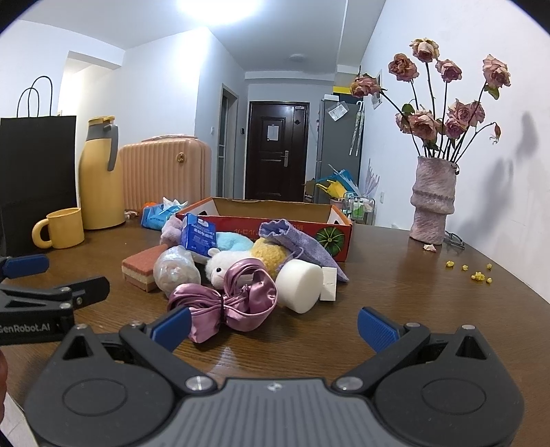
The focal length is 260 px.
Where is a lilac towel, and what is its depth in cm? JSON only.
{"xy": [285, 236], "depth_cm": 32.5}
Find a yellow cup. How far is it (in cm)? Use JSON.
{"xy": [65, 230], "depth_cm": 42.7}
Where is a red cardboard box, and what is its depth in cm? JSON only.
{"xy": [325, 227], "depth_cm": 44.3}
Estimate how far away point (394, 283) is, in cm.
38.5
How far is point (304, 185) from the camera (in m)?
4.45
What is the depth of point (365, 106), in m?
2.57
